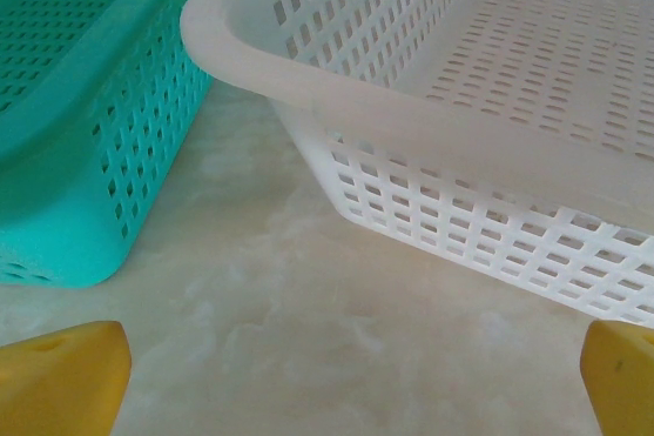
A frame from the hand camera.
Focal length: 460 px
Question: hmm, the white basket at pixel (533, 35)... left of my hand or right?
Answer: right

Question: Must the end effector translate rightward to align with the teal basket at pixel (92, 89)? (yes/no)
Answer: no

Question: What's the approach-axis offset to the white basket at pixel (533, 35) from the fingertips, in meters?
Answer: 0.24 meters

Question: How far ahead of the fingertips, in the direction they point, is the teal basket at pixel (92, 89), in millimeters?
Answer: 42 millimeters

